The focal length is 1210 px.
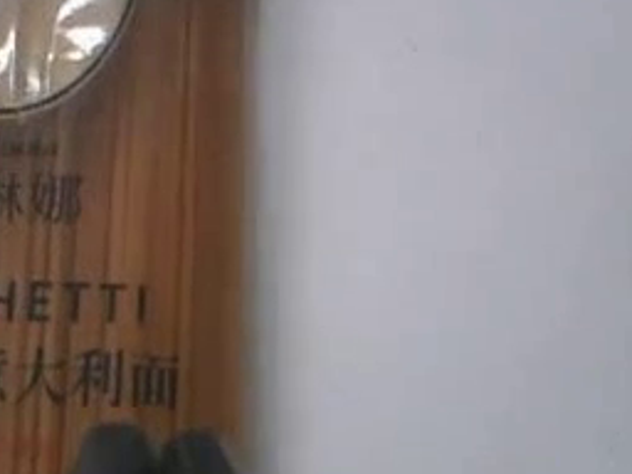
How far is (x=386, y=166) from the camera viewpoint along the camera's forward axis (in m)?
0.253

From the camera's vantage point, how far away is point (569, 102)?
0.254m

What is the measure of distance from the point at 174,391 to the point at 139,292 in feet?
0.063

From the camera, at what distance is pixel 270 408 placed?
24.1 cm

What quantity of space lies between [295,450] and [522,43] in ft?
0.315

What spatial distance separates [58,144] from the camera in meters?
0.231

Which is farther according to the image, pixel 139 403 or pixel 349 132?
pixel 349 132

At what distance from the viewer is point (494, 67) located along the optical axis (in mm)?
258

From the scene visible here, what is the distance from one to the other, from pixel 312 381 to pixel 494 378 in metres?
0.035

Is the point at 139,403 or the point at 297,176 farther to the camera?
the point at 297,176

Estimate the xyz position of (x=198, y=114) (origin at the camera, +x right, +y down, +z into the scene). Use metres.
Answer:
(-0.023, -0.024, 0.239)

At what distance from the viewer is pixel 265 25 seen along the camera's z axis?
265mm

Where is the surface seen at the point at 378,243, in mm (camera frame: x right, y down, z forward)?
(12, 1, 249)

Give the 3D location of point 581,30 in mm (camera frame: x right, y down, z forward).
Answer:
(54, -42, 259)

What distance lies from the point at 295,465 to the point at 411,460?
2.2cm

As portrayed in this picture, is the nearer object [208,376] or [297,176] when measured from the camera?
[208,376]

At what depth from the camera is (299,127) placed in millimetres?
257

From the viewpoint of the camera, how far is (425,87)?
0.846ft

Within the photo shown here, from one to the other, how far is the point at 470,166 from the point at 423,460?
0.060 metres

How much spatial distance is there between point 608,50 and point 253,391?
100mm

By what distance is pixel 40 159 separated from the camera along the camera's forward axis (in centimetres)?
23.0
